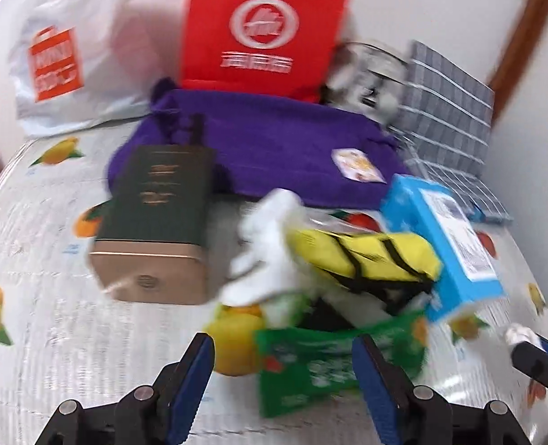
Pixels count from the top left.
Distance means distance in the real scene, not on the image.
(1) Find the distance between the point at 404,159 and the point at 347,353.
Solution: 34.1 centimeters
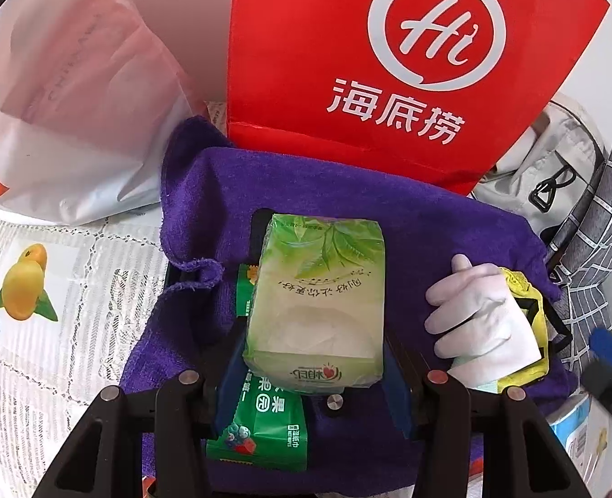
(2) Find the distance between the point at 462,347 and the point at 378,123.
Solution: 16.3 centimeters
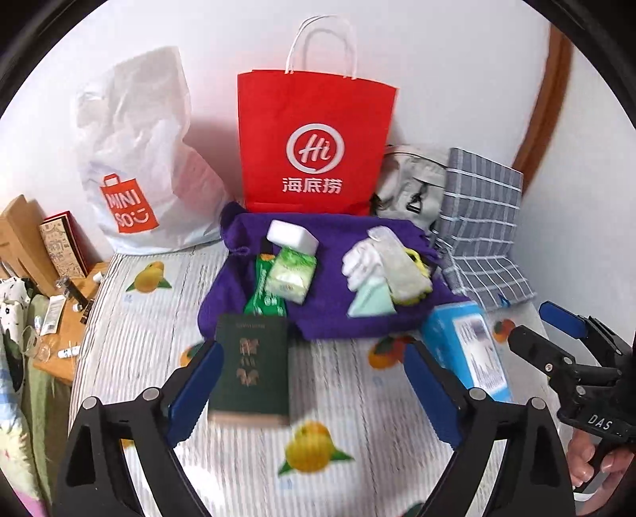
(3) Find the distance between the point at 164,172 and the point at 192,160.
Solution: 5.8 centimeters
